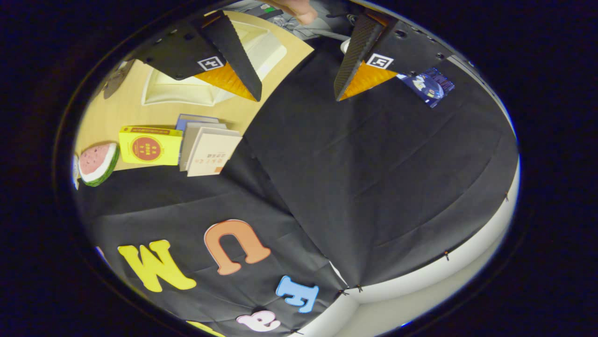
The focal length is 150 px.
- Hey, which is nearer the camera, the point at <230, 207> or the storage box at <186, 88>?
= storage box at <186, 88>
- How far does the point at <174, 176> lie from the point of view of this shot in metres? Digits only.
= 0.631
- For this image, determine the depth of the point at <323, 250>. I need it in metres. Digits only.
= 0.924
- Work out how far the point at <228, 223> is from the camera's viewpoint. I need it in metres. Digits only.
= 0.715
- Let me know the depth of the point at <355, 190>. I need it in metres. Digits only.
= 0.823
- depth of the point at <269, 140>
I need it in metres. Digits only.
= 1.063
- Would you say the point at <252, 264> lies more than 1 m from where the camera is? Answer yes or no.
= no
